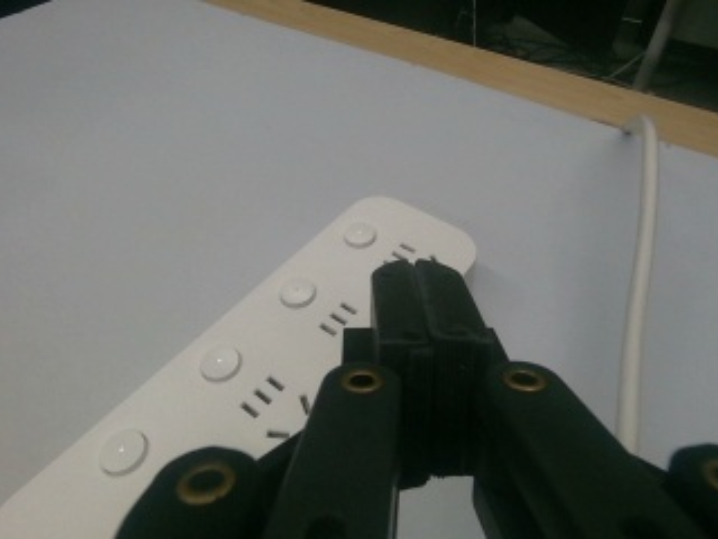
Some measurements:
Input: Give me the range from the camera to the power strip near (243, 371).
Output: About 18.1 centimeters.
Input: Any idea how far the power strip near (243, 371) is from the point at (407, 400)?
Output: About 11.6 centimeters.
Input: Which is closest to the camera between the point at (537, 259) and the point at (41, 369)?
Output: The point at (41, 369).
